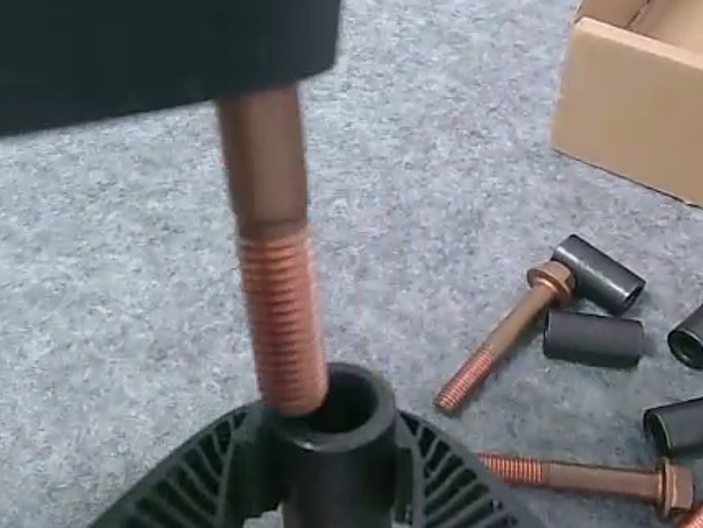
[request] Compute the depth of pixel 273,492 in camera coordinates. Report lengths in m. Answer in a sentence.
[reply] From the viewpoint of this photo, pixel 273,492 is 0.123 m away.
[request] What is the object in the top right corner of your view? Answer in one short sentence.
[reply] It is an open cardboard box.
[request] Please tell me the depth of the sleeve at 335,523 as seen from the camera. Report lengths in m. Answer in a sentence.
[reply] The distance from the camera to the sleeve at 335,523 is 0.122 m.
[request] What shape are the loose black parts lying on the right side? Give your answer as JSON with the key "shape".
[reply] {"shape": "hollow cylinder"}
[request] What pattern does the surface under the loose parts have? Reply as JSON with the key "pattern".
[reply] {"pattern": "mottled"}
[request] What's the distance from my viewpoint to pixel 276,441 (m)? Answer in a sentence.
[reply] Pixel 276,441 sits 0.117 m from the camera.
